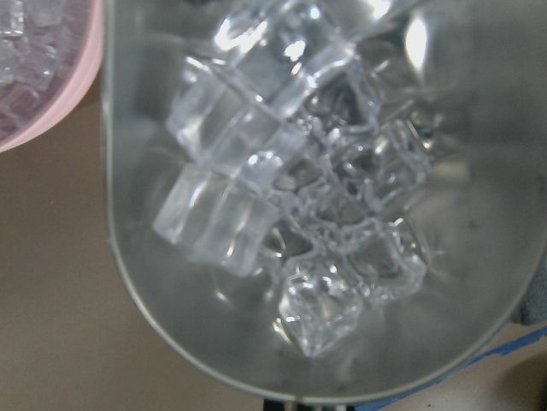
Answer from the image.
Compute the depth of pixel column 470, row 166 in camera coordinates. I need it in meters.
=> around 0.186 m
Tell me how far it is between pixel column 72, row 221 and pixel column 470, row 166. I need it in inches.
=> around 11.4 in
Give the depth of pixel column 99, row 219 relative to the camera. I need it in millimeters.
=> around 319 mm
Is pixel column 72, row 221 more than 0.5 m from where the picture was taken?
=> no
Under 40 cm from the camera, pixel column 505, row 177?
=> yes
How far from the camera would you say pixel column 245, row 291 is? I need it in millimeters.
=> around 163 mm
